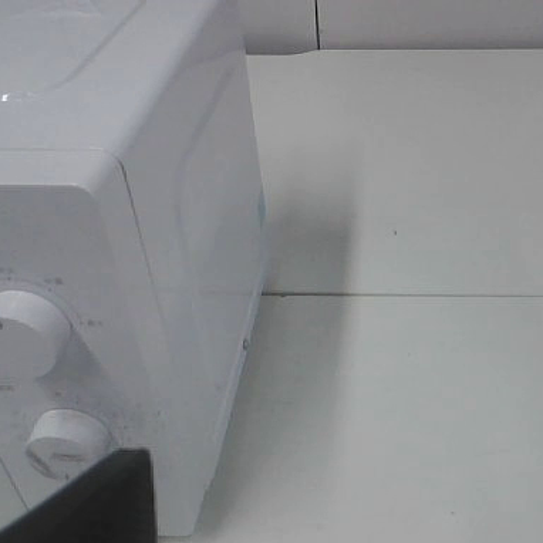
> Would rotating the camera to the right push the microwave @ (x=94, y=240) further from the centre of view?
yes
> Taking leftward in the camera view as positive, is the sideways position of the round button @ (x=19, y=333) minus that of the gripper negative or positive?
positive
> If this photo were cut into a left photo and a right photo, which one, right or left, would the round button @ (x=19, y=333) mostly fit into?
left
